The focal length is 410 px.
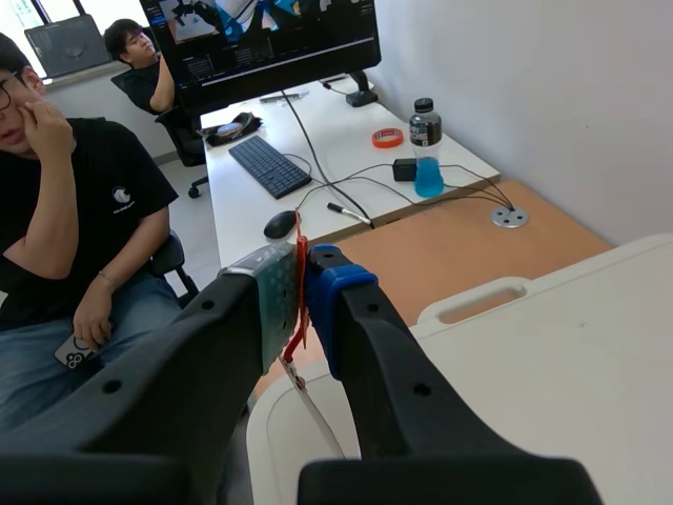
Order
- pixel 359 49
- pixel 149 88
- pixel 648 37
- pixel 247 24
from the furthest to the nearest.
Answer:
pixel 149 88 > pixel 359 49 > pixel 247 24 > pixel 648 37

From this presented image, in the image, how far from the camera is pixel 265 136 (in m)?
1.41

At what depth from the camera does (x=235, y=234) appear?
1.00 metres

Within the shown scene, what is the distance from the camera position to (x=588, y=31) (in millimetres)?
660

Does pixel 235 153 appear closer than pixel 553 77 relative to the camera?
No

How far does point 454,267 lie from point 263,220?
485 mm

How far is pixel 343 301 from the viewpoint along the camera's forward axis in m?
0.10

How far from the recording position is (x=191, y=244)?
2289 millimetres

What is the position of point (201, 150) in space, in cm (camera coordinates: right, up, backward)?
(-83.2, 58.5, -241.9)

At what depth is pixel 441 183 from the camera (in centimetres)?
97.6

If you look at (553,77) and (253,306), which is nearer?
(253,306)

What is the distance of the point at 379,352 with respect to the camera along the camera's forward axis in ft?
0.24

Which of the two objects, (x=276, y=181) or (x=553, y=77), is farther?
(x=276, y=181)

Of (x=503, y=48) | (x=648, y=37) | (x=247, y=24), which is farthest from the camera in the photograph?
(x=247, y=24)

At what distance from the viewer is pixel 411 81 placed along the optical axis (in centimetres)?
133.1

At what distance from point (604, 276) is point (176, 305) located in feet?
3.42

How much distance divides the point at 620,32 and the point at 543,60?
17.0 centimetres

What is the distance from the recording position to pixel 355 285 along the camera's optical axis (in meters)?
0.10

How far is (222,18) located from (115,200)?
561mm

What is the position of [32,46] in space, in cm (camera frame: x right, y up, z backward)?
(-198.7, 130.2, -259.8)

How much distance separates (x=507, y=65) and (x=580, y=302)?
647mm

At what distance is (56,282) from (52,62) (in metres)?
2.47

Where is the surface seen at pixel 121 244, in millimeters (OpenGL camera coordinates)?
(-572, 14, -1057)
